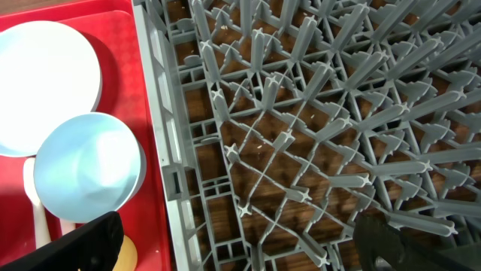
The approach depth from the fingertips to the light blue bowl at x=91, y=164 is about 18.7 centimetres.
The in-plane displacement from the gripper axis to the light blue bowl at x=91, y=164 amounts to 18.5 centimetres left and 8.8 centimetres down.
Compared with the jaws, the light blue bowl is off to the left.
